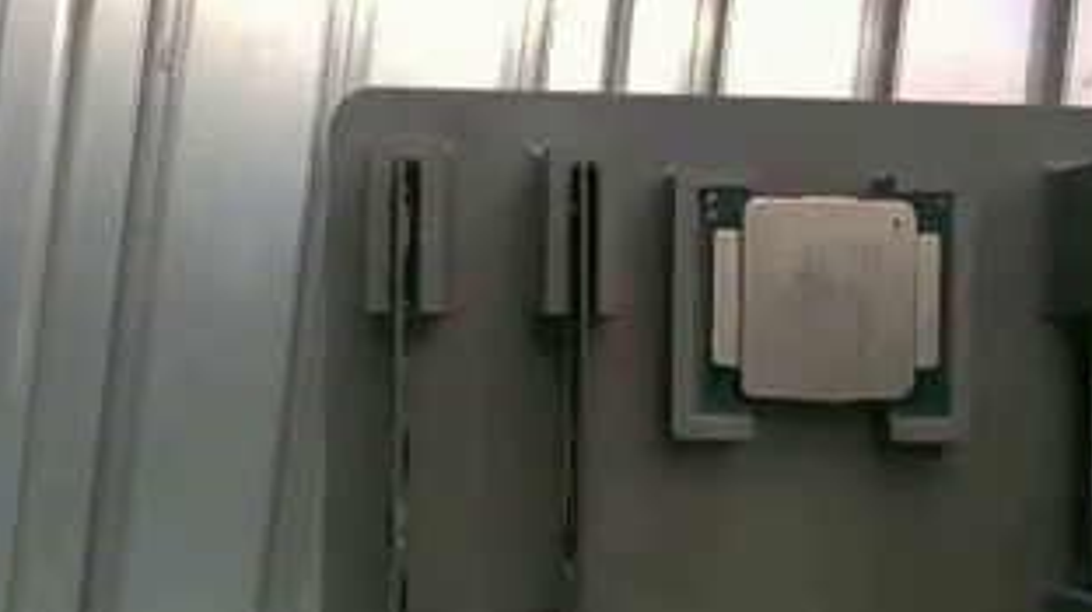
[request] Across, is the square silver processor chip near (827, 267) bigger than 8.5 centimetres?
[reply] no
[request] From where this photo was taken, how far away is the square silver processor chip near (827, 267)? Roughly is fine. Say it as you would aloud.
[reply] twenty-nine centimetres
